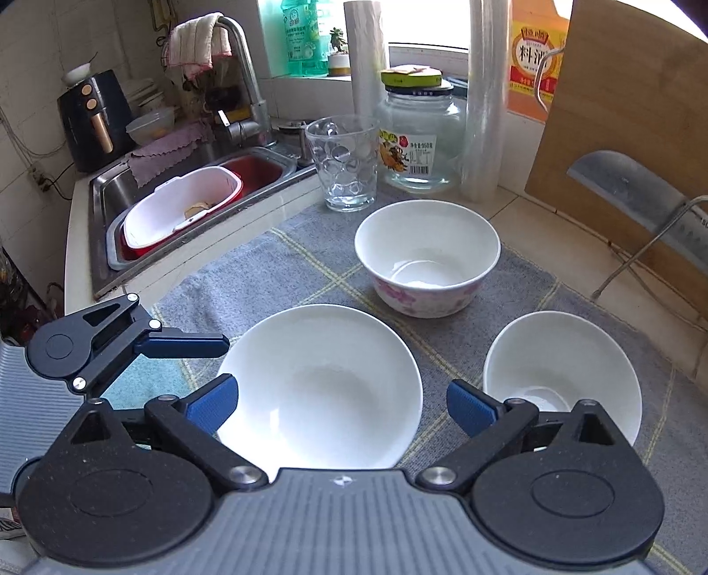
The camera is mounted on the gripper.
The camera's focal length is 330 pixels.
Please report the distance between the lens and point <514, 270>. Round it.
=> 11 in
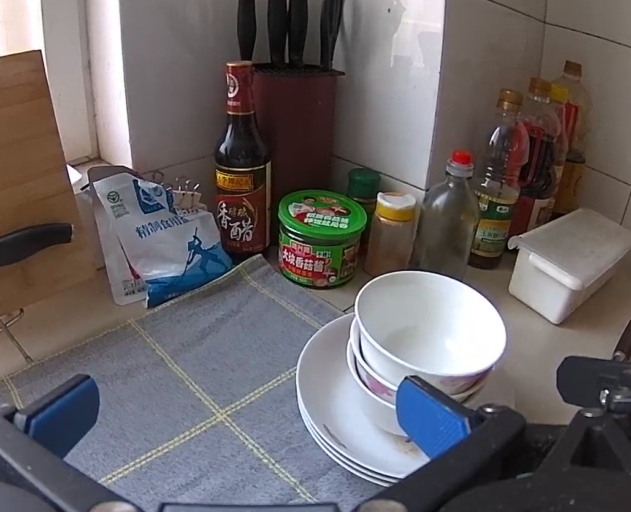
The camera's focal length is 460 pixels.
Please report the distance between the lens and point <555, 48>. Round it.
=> 28 in
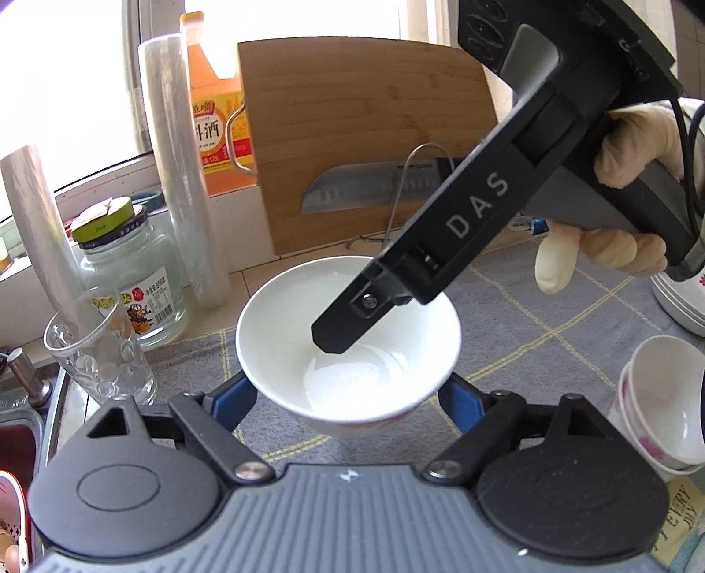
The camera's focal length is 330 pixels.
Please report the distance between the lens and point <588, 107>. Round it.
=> 3 in
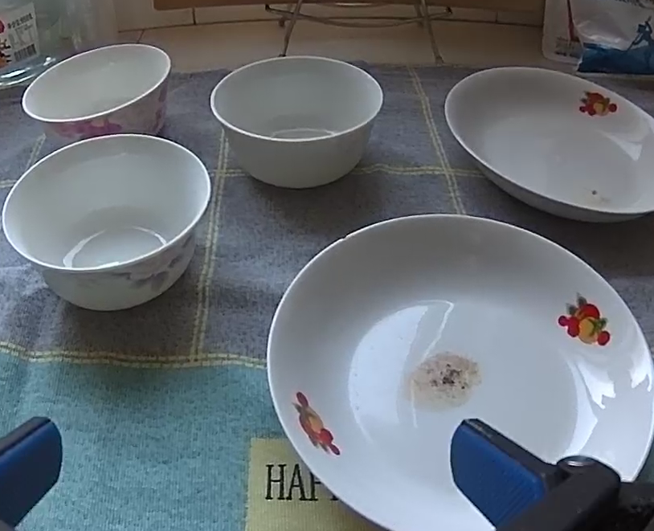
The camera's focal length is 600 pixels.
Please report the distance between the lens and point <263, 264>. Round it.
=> 13 in
